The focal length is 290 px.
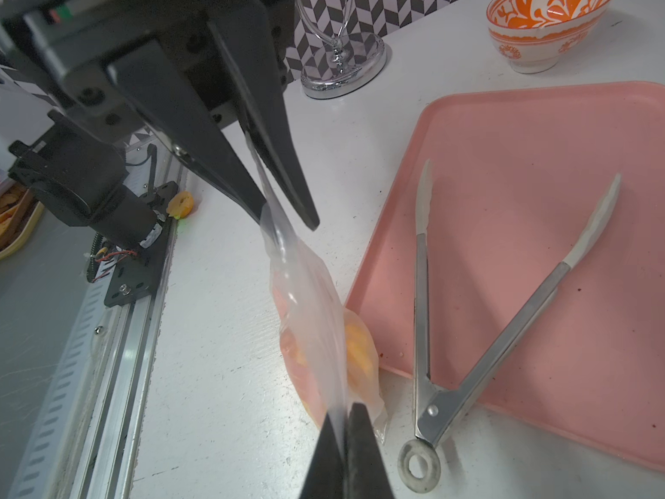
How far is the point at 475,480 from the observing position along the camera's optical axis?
162 millimetres

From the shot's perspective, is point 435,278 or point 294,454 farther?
point 435,278

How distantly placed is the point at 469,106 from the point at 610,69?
14.2 centimetres

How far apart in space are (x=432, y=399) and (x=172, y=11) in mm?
223

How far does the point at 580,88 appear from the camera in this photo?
11.88 inches

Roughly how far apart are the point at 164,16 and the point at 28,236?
25.37 inches

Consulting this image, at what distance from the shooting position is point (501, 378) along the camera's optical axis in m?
0.184

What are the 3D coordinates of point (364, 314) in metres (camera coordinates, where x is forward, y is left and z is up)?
(0.242, -0.027, -0.051)

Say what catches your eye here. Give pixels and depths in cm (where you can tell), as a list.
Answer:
- clear resealable bag (309,311)
- pink tray (520,145): 29.5 cm

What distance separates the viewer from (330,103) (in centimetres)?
46.8

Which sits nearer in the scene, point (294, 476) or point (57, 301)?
point (294, 476)

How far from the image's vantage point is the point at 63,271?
42.2 centimetres

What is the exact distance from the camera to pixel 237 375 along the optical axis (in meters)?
0.248

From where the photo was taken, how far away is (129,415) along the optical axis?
0.850ft

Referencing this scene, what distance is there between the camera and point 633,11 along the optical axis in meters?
0.373

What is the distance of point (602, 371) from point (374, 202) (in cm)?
21.7

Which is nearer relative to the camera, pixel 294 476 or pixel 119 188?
pixel 294 476

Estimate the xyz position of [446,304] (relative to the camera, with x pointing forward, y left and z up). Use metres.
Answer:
(0.224, -0.088, -0.040)
